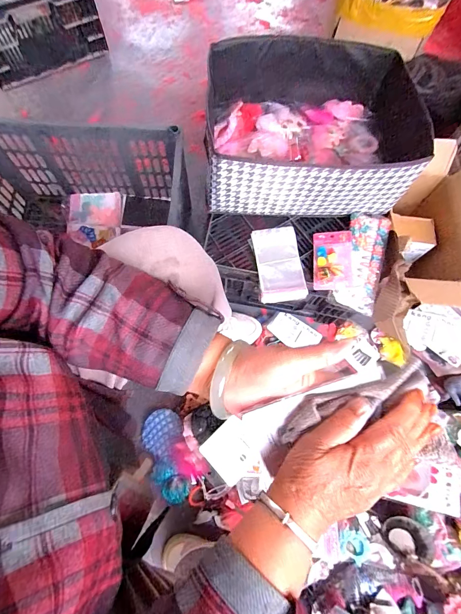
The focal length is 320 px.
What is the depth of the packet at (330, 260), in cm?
68.0
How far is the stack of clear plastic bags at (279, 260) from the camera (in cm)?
68.3
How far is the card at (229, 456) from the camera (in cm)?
64.9
